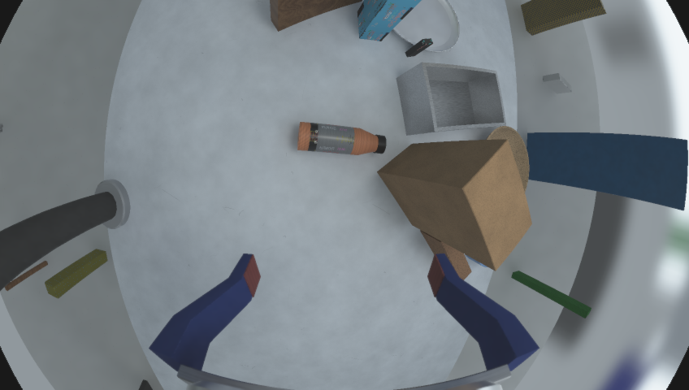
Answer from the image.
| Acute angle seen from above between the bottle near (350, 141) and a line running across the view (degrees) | 5° |
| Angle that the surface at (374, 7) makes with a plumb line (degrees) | 0° |
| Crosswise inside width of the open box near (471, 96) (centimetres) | 9.5 centimeters |
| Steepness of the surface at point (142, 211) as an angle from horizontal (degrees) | 0° |
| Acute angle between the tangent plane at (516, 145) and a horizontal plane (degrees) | 46° |
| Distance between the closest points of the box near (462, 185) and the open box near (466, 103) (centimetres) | 1.6 centimeters |
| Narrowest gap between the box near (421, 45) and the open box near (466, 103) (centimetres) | 4.3 centimeters |
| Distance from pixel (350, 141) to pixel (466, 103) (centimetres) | 28.2 centimeters |
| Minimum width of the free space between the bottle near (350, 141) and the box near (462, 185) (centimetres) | 2.4 centimeters |
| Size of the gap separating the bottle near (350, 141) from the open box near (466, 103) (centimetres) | 5.4 centimeters |
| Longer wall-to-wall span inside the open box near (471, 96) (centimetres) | 16.8 centimeters |
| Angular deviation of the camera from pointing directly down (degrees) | 17° |
